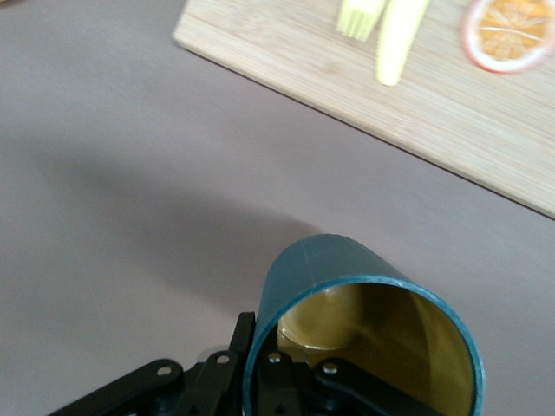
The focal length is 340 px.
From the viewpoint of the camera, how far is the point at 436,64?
237 millimetres

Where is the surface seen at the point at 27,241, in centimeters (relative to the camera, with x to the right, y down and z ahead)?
(-22.8, 2.9, 30.0)

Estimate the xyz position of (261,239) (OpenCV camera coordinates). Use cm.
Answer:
(-1.5, 2.5, 27.3)

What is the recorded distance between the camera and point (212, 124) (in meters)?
0.27

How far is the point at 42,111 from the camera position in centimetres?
29.1

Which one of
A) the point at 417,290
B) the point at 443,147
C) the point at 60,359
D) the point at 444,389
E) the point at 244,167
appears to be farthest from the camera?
the point at 60,359

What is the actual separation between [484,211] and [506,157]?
4.1 centimetres

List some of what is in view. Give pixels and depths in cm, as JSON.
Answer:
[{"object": "cup", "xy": [365, 334], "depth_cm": 20.3}]

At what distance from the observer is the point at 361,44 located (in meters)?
0.24

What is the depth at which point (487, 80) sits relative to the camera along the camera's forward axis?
23.4 centimetres

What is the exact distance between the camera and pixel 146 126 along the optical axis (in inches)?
11.02

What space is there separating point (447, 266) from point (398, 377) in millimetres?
119

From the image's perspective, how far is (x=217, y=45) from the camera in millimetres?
259

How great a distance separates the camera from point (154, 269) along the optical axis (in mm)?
287

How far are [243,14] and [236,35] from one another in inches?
0.63

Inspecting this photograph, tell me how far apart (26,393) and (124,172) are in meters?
0.23

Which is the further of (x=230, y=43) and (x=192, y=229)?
(x=192, y=229)

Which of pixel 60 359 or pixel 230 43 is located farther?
pixel 60 359
